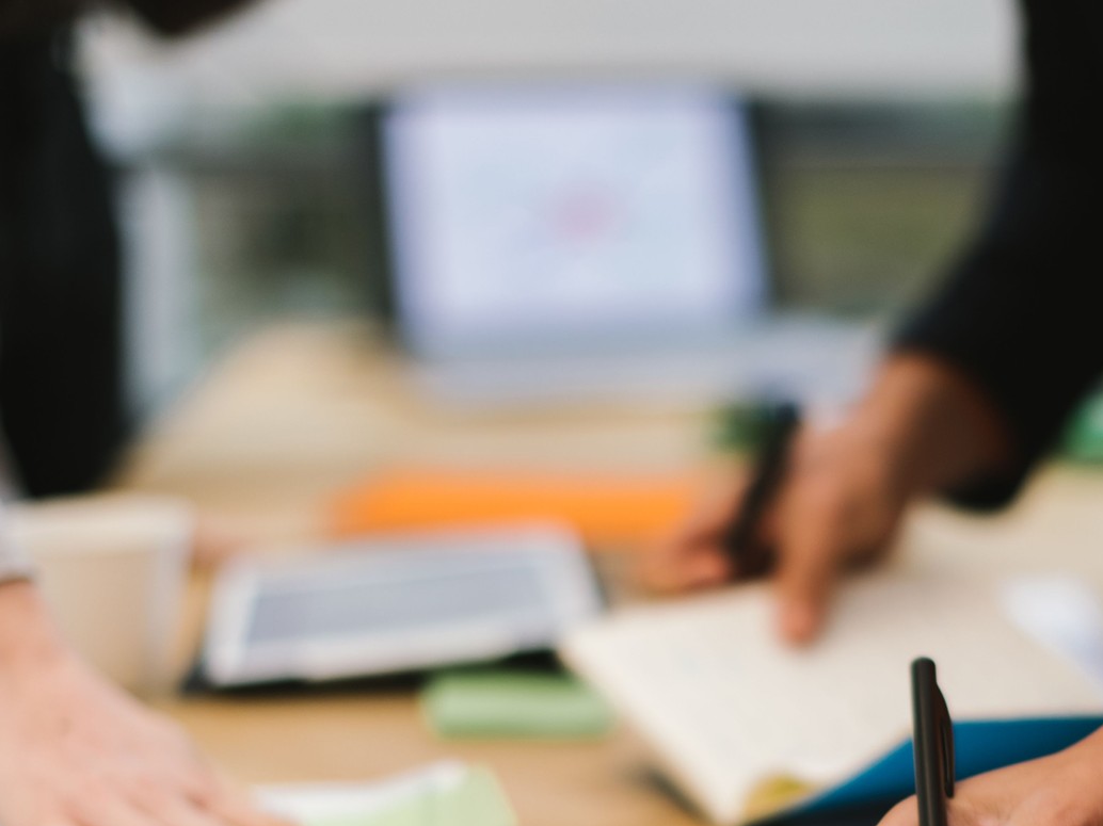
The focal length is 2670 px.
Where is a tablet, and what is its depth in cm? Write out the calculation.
Pixel: (394, 604)
Edge pixels: (205, 632), (594, 576)
Size in the image = √((594 - 205)² + (632 - 576)²) = 393 px
True size ≈ 19.6 cm
Depth = focal length · true size / size in the image = 2670 · 19.6 / 393 = 133.2 cm
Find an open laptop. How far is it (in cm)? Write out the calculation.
Pixel: (589, 246)
Edge pixels: (380, 176), (870, 340)
Size in the image = √((870 - 380)² + (340 - 176)²) = 517 px
True size ≈ 38.9 cm
Depth = focal length · true size / size in the image = 2670 · 38.9 / 517 = 200.9 cm
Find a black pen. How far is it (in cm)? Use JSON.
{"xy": [934, 810], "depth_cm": 87.3}
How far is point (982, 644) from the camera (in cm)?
121.3
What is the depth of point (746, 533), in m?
1.355
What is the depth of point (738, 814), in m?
1.064
